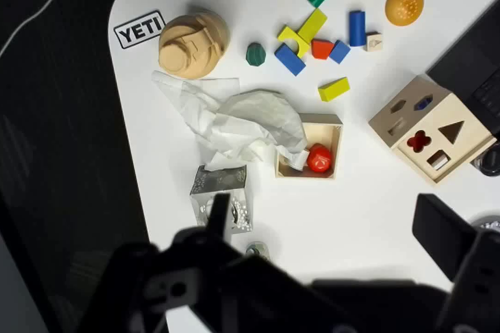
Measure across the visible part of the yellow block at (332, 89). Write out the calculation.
Actual size ≈ 6.3 cm
Edges: (319, 95), (348, 84)
Size in the image = √((348 - 319)² + (95 - 84)²) = 31 px
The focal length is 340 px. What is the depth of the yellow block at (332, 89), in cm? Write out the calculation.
Distance = focal length × actual size / size in the image = 340 × 6.3 / 31 = 69.1 cm
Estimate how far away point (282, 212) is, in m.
0.861
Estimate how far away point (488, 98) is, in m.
0.718
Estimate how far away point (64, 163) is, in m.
1.631
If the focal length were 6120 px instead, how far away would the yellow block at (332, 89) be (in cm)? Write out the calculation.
Distance = focal length × actual size / size in the image = 6120 × 6.3 / 31 = 1243.7 cm
